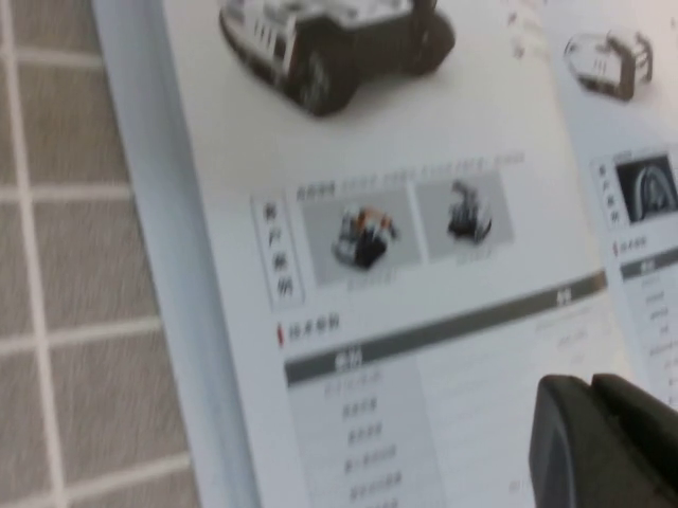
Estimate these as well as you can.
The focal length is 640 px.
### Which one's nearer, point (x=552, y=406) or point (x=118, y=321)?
Of point (x=552, y=406) and point (x=118, y=321), the camera is closer to point (x=552, y=406).

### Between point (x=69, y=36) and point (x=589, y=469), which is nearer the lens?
From the camera's viewpoint, the closer of point (x=589, y=469) and point (x=69, y=36) is point (x=589, y=469).

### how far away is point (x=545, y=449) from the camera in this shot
From where the picture was taken, point (x=545, y=449) is about 10.7 centimeters away.

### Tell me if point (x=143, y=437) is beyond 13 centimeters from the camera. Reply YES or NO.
YES

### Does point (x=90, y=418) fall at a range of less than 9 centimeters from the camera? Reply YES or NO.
NO

